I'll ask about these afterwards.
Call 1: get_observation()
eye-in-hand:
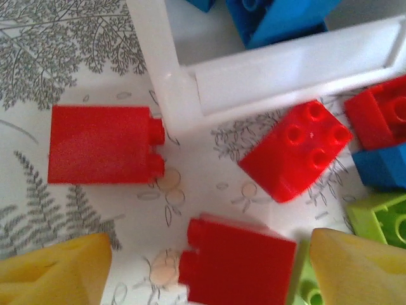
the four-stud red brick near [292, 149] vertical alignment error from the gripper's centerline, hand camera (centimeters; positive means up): 2.2
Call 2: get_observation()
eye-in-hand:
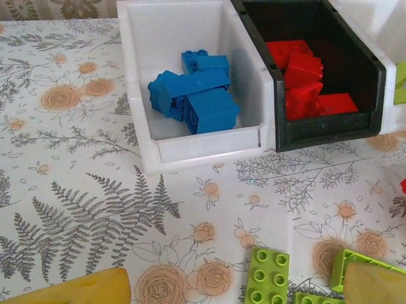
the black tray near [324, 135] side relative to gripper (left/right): right
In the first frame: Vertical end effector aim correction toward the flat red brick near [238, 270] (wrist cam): down
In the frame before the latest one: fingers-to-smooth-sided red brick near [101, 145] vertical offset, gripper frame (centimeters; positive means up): 3.2
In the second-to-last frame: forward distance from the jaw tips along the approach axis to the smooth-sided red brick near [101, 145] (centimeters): 1.9
